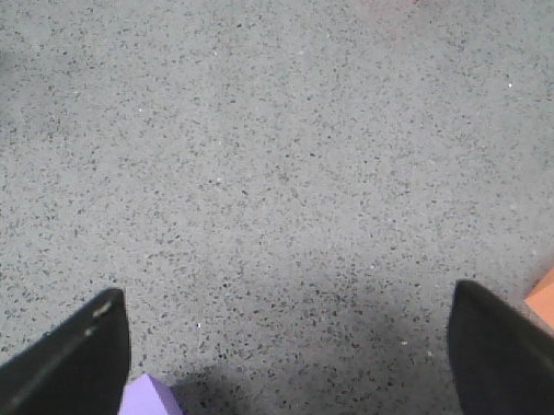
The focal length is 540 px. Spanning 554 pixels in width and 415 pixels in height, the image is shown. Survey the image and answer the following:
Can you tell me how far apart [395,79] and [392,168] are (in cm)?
6.9

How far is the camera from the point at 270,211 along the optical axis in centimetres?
32.2

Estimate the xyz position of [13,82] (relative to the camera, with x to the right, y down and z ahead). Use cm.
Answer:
(-17.1, -8.1, 35.2)

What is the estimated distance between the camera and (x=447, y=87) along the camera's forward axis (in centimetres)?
36.2

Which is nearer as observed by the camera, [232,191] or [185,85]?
[232,191]

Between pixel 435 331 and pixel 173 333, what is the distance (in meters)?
0.141

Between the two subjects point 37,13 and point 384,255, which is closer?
point 384,255

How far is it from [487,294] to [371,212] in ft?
0.713

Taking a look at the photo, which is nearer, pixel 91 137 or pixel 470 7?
pixel 91 137

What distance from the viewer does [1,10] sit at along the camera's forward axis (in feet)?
1.232

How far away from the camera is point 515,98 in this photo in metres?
0.360

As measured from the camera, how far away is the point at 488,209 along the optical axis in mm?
327

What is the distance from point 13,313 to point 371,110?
0.242 metres

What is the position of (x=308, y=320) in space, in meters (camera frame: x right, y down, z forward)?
(0.017, 0.061, 0.298)

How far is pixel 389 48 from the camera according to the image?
0.373 m

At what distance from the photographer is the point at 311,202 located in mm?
325

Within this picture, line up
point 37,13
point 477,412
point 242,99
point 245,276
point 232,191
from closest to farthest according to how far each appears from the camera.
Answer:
point 477,412
point 245,276
point 232,191
point 242,99
point 37,13

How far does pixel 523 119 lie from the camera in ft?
1.160

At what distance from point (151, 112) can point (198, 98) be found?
0.032m

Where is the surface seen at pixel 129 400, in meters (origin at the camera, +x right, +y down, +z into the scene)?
(-0.059, 0.077, 0.223)

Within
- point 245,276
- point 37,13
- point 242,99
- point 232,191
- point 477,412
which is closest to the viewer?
point 477,412

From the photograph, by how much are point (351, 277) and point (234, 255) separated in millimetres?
68

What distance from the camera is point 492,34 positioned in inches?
15.02
